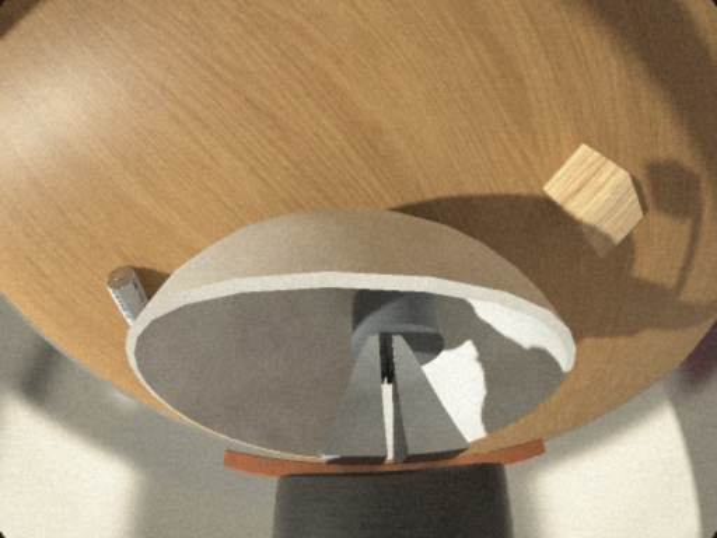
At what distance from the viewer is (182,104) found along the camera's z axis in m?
0.076

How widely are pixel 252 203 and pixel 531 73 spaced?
12.3 centimetres

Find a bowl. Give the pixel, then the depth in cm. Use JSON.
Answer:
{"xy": [303, 336], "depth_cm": 16.1}

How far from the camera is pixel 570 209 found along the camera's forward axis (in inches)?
3.32

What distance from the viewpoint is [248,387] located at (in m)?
0.142

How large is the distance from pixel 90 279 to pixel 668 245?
0.452 metres

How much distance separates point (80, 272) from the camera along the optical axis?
134 millimetres

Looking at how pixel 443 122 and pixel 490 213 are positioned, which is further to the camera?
pixel 490 213

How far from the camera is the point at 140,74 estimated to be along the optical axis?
0.064 metres

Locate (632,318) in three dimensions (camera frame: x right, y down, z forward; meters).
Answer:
(0.282, 0.051, 0.181)

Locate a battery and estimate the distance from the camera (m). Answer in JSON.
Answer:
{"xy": [126, 292], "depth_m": 0.121}

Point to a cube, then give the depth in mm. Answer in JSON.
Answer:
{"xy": [595, 199], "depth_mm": 74}

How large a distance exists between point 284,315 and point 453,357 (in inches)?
3.85

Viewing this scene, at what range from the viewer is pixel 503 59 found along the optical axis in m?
0.067

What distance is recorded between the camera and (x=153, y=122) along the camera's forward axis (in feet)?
0.259

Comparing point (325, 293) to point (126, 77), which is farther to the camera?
point (325, 293)

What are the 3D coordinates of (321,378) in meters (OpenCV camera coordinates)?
(-0.024, 0.071, 0.168)

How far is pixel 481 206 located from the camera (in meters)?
0.109

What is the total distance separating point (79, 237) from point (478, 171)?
231 millimetres

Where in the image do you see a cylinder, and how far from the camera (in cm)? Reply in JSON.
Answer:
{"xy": [398, 320], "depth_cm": 10.7}

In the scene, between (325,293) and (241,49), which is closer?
(241,49)
